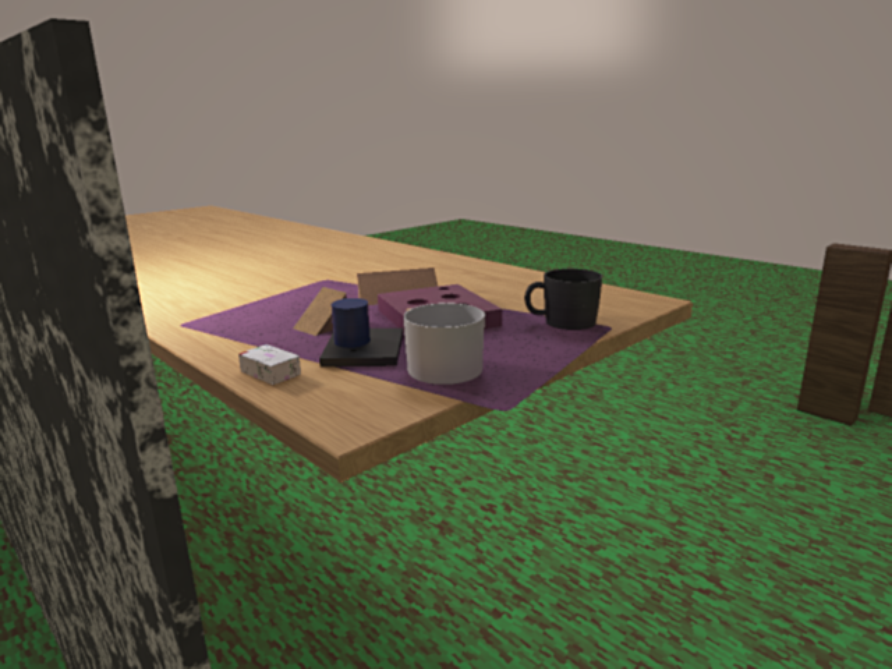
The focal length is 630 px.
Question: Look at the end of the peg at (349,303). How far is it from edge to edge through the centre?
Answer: 0.050 metres

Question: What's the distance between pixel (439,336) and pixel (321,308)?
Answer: 0.297 metres

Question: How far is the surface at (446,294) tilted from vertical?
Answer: 87°

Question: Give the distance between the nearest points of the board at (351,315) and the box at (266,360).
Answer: 0.029 metres

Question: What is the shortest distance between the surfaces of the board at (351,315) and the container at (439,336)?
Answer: 0.016 metres

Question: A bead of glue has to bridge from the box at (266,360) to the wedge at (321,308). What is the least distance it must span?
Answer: 0.110 metres

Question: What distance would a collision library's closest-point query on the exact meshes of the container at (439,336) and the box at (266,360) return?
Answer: 0.134 metres

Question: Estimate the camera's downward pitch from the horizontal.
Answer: 19°

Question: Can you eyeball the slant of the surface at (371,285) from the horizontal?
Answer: 43°

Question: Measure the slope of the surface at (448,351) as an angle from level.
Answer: 88°

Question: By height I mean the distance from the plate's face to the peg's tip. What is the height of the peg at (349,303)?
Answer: 0.055 metres

